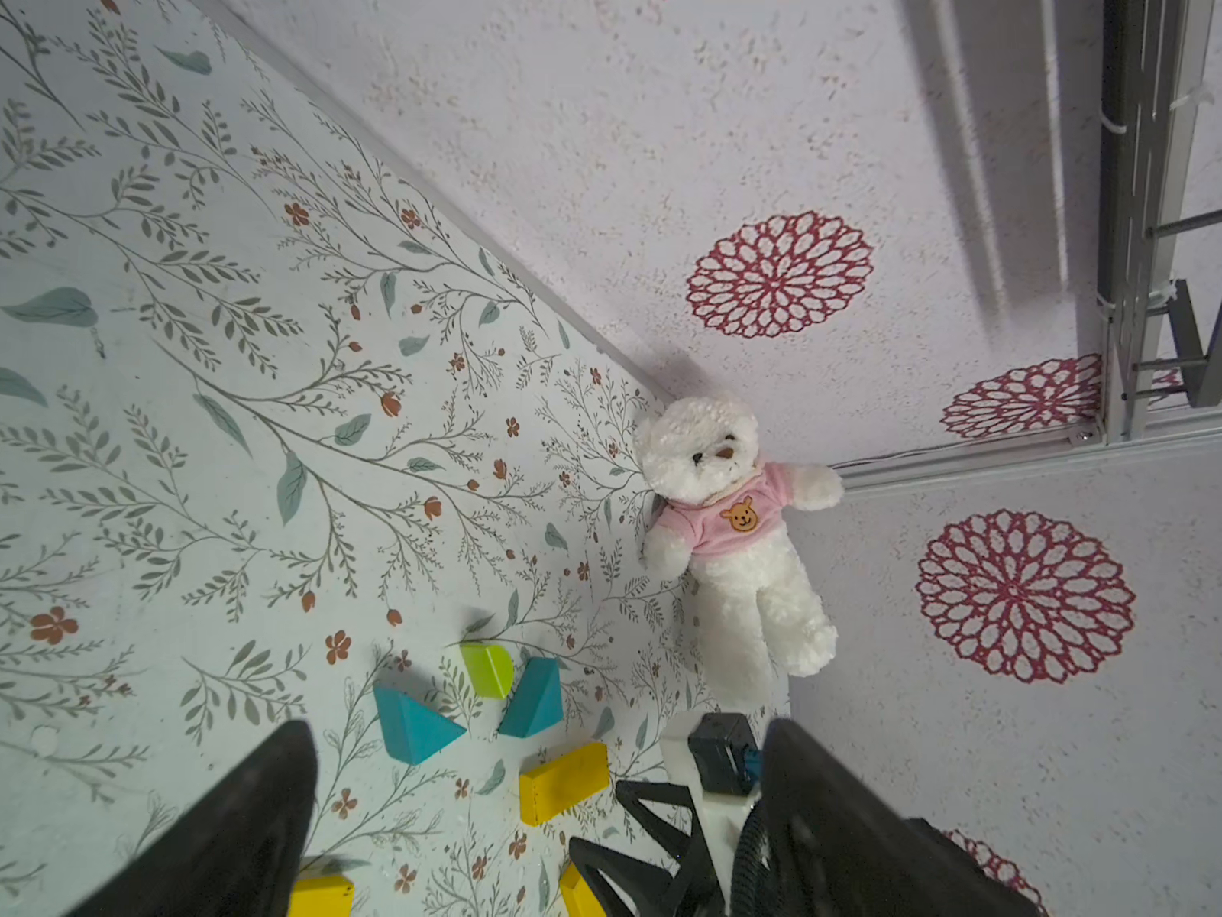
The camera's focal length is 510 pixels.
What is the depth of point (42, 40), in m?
0.258
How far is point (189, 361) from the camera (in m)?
0.279
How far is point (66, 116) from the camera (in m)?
0.260
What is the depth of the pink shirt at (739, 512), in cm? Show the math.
Actual size ≈ 13.3 cm
Opposite edges: (681, 536), (792, 491)
Size in the image = sqrt((792 - 681)^2 + (536 - 491)^2) = 120 px
Depth = focal length * actual size / size in the image = 510 * 13.3 / 120 = 56.5 cm
